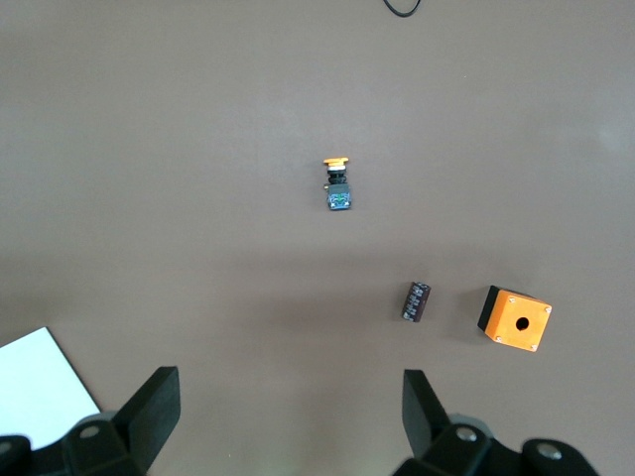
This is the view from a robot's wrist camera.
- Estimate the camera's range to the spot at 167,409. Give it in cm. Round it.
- 14 cm.
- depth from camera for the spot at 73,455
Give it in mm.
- 98 mm.
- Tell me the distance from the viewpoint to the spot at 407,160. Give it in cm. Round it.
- 62 cm.
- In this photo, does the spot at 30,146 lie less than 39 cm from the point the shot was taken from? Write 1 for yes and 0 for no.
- 0
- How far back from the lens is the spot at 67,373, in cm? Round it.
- 65 cm.
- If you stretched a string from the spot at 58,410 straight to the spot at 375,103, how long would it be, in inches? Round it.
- 28 in.
